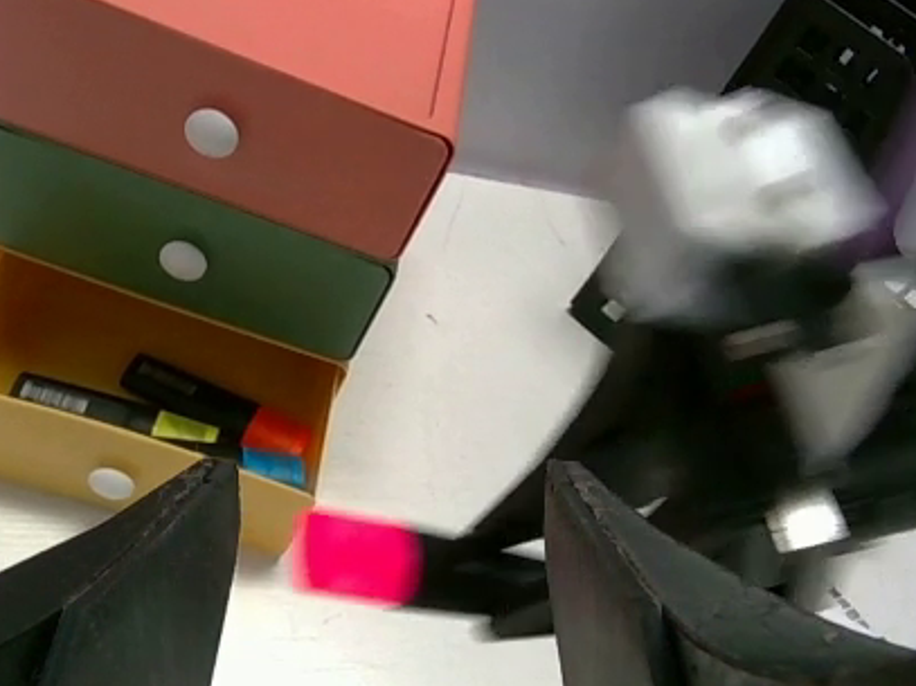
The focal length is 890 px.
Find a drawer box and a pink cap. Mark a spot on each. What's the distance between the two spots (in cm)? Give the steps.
Drawer box: at (239, 28), depth ≈ 35.0 cm
Pink cap: at (349, 556), depth ≈ 25.7 cm
Gap in the image plane ≈ 19.8 cm
Depth gap = 35.0 − 25.7 = 9.3 cm
Distance = √(gap in the image plane² + depth gap²) = √(19.8² + 9.3²) = 21.9 cm
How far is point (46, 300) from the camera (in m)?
0.49
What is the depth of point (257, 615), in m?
0.44
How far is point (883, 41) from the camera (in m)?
0.47
